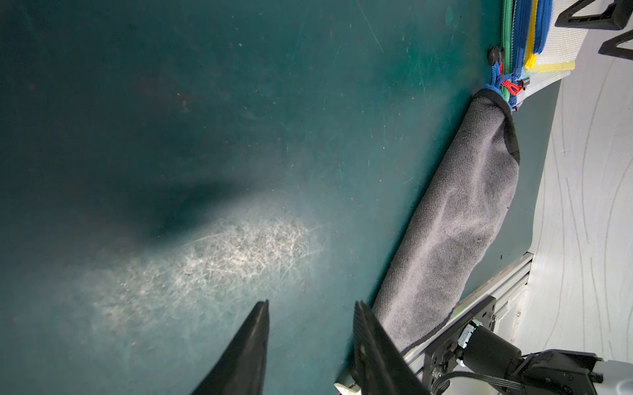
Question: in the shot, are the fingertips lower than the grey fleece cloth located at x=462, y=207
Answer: Yes.

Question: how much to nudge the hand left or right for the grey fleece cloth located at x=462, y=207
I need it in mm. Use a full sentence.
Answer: The arm's lateral step to align the jaws with the grey fleece cloth is 168 millimetres right.

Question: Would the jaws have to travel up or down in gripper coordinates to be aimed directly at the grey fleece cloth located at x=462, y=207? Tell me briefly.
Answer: The gripper should go down.

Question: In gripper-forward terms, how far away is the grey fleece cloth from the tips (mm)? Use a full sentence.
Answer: The approach depth from the fingertips to the grey fleece cloth is about 155 millimetres.

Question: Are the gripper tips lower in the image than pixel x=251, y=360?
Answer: No.

